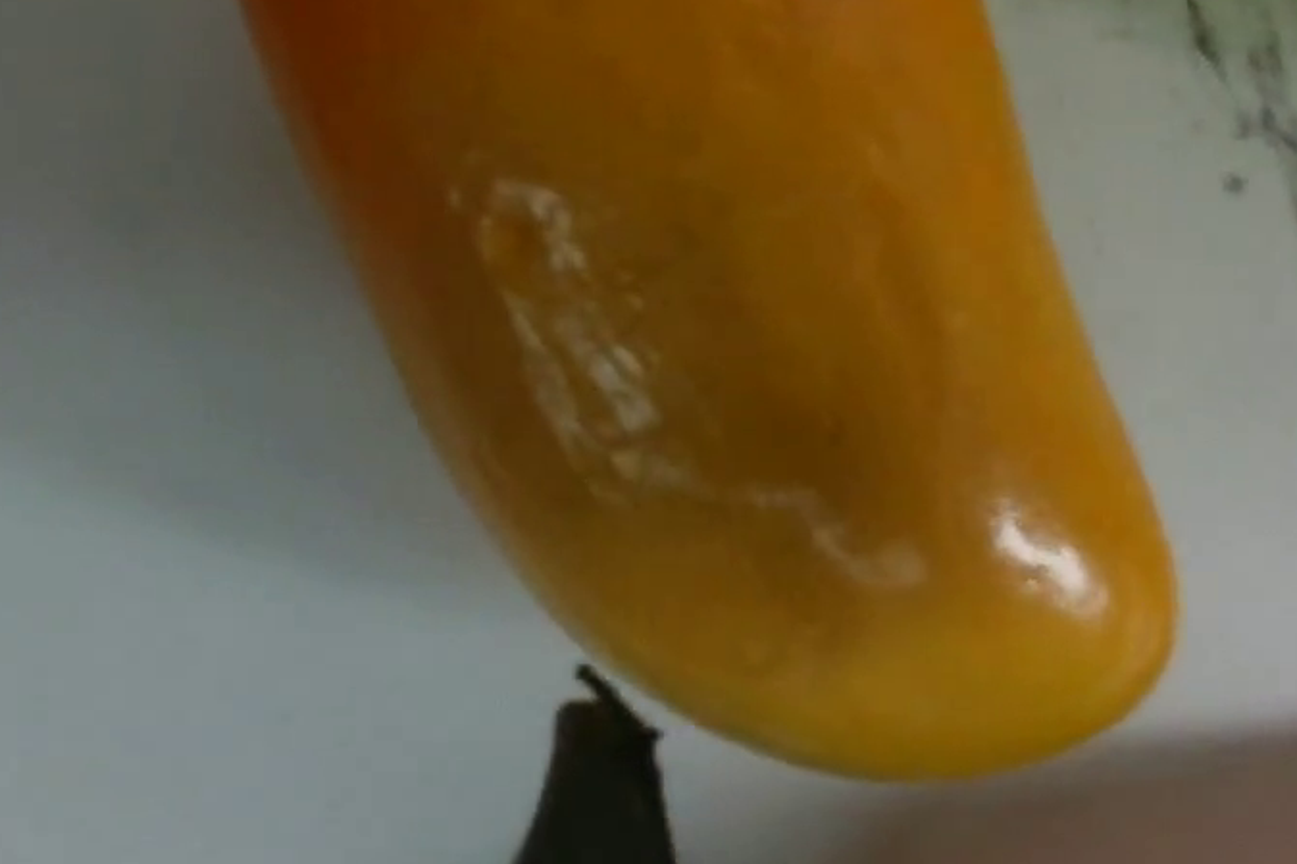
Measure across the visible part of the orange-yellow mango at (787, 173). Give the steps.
True size ≈ 5.9 cm
Opposite edges: (381, 328), (1007, 90)
Size in pixels = √((1007 - 381)² + (328 - 90)²) = 670 px
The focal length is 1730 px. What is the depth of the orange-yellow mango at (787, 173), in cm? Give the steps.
Depth = focal length × true size / size in pixels = 1730 × 5.9 / 670 = 15.2 cm
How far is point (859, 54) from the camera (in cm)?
14.2
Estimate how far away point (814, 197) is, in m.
0.141
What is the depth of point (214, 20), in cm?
19.7
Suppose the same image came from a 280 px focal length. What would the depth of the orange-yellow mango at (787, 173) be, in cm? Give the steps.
Depth = focal length × true size / size in pixels = 280 × 5.9 / 670 = 2.5 cm
